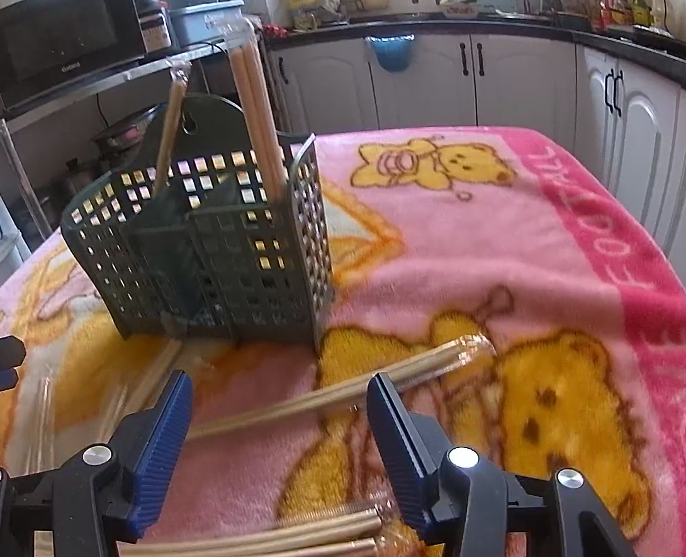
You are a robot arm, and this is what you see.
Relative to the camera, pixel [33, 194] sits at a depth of 63.5 centimeters.
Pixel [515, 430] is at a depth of 18.6 centimeters.
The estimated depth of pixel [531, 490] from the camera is 7.4 centimeters.
